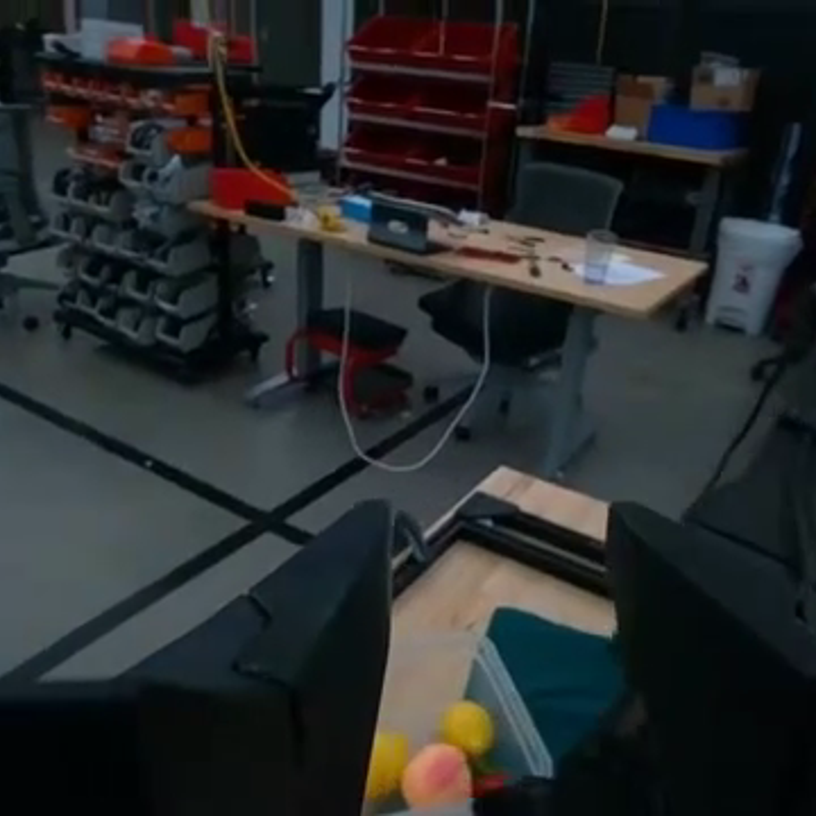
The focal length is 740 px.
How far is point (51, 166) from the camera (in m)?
3.98
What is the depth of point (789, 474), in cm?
38.8
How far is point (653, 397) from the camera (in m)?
3.86
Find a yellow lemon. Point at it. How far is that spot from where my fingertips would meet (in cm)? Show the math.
Where the fingertips would meet: pixel (503, 544), depth ≈ 11.0 cm
Yellow lemon: pixel (468, 728), depth ≈ 58.8 cm
Forward = object depth − fingertip depth = 58.8 − 11.0 = 47.8 cm
Right of the fingertips ≈ 1.6 cm
Down from the fingertips ≈ 23.3 cm
Distance = √(forward² + right² + down²) = √(47.8² + 1.6² + 23.3²) = 53.2 cm
